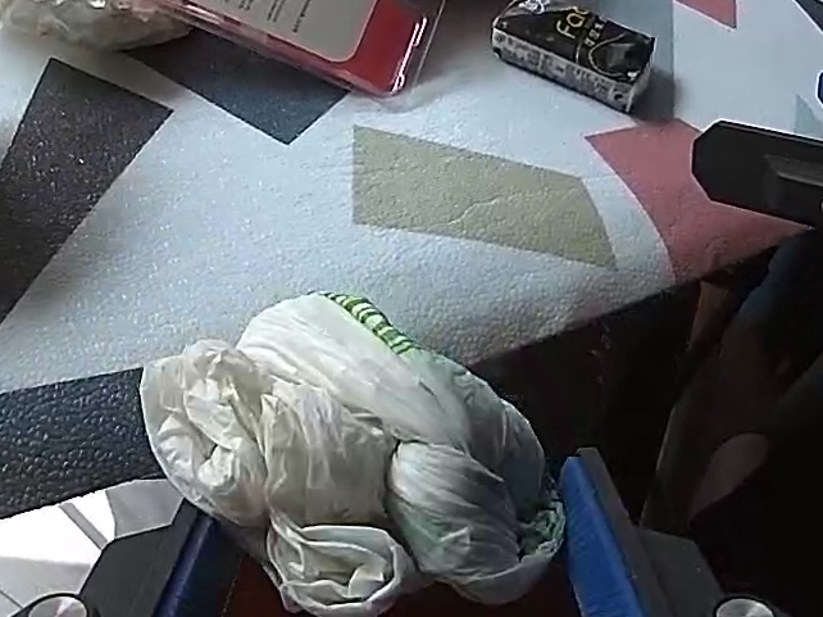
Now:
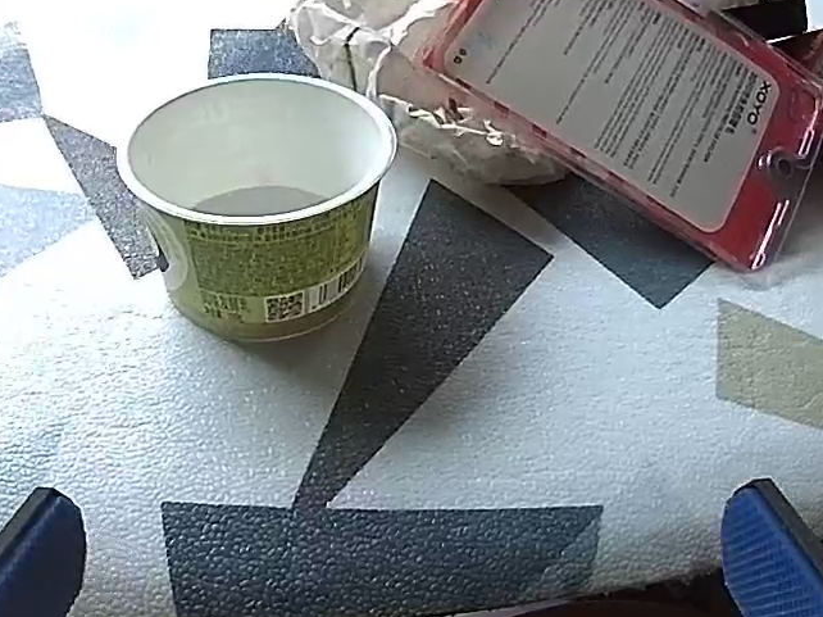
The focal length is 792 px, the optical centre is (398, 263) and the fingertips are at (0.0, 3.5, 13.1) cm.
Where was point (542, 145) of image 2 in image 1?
[154, 2]
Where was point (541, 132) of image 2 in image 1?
out of view
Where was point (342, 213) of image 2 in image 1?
out of view
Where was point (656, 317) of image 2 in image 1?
[284, 153]
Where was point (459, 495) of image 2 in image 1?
[78, 364]
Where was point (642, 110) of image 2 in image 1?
out of view
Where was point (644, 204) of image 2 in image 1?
[265, 43]
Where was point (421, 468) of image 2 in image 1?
[37, 343]
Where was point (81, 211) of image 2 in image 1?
out of view
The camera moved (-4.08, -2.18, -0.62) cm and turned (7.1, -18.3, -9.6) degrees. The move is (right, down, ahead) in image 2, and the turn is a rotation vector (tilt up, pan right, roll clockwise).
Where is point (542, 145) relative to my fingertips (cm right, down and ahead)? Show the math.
Same point in image 1: (154, 2)
Lens distortion: too large to triangulate
Depth by eye ≈ 29.3 cm
Right of the camera ≈ 5.5 cm
Down from the camera ≈ -4.4 cm
Offset = (right, down, depth) - fingertips = (5.5, -4.4, 29.3) - (0.0, 3.5, 13.1) = (5.5, -7.9, 16.2) cm
Between the fingers? no
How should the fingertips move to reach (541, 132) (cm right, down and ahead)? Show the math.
Same point in image 1: out of view, so can't triangulate
Depth by eye ≈ 29.7 cm
Right of the camera ≈ 5.5 cm
Down from the camera ≈ -5.0 cm
Offset = (right, down, depth) - fingertips = (5.5, -5.0, 29.7) - (0.0, 3.5, 13.1) = (5.5, -8.5, 16.6) cm
Between the fingers? no
